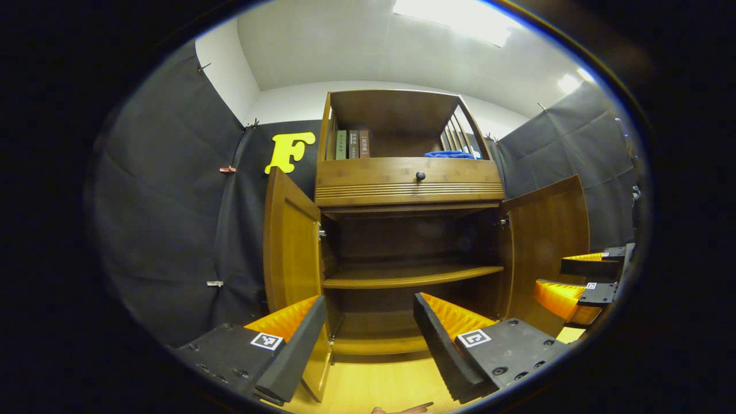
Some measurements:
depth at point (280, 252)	207 millimeters.
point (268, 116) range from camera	1291 millimeters.
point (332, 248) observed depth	605 millimeters.
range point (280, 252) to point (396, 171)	395 millimeters.
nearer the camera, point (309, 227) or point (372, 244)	Point (309, 227).
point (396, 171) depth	500 millimeters.
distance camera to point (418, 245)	773 millimeters.
